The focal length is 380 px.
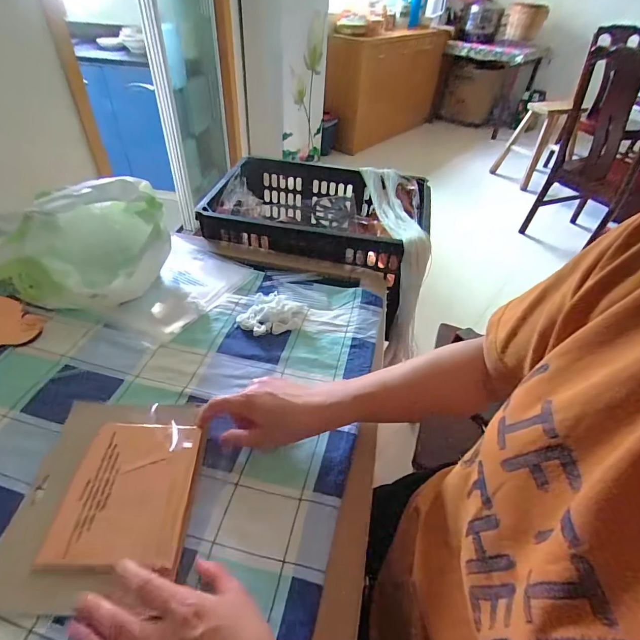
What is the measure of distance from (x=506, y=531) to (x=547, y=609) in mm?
53

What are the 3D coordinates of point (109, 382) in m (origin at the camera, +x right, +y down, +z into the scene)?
(-0.263, 0.078, 0.468)

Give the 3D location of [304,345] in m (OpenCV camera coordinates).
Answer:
(-0.023, 0.035, 0.531)

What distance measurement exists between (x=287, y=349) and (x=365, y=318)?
13.2cm

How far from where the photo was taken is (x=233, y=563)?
34.3 centimetres

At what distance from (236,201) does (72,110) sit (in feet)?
2.82

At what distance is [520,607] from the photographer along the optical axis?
8.44 inches

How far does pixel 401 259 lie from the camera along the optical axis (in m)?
0.70

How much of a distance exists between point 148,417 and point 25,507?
12.9 centimetres

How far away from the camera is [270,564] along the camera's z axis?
34.2 cm

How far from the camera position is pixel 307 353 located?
20.53 inches

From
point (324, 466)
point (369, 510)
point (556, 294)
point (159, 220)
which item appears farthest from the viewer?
point (159, 220)

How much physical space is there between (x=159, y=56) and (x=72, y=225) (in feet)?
5.48

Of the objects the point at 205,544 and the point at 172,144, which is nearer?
the point at 205,544

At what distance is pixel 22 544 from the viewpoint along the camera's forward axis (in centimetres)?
33.6

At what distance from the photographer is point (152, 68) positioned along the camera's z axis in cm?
183.5

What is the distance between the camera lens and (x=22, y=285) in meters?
0.54

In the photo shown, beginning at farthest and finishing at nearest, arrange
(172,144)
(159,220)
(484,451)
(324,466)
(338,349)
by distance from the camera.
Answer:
(172,144) → (159,220) → (338,349) → (324,466) → (484,451)

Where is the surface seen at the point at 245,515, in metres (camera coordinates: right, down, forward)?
(-0.073, 0.189, 0.372)

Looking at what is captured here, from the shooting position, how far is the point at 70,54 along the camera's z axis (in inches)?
43.28

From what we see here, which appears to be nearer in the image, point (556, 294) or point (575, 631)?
point (575, 631)

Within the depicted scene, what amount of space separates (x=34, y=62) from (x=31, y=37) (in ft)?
0.22

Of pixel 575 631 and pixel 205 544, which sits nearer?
pixel 575 631
